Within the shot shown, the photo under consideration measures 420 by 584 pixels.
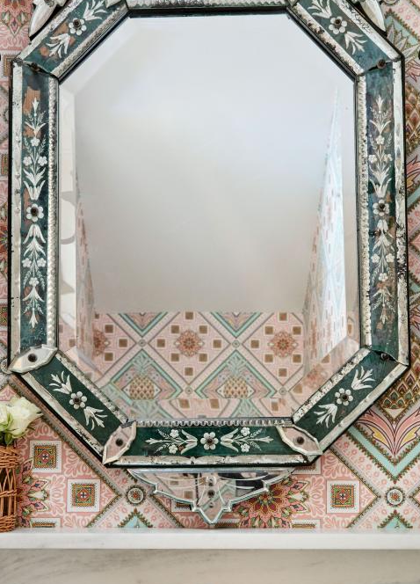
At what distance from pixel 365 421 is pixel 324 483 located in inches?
4.5

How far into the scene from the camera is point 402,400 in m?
1.49

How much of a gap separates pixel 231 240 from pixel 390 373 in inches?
12.4

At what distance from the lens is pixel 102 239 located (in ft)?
4.82

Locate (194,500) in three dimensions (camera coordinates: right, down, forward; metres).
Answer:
(-0.02, 0.31, 1.43)

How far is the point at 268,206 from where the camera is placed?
58.2 inches

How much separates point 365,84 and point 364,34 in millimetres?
79

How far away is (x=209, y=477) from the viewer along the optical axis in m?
1.42

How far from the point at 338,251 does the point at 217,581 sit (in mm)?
542

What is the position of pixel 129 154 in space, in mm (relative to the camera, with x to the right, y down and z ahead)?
(-124, -211, 1487)

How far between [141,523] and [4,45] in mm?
793

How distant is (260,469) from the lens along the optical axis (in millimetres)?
1433

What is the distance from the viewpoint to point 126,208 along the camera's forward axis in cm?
147

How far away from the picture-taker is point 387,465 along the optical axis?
1.48 metres

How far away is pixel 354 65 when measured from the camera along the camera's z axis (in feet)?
4.93

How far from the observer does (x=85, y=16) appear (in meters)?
1.51

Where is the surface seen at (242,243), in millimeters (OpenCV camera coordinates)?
(49, -74, 1466)

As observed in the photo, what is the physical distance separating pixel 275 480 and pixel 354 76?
64cm
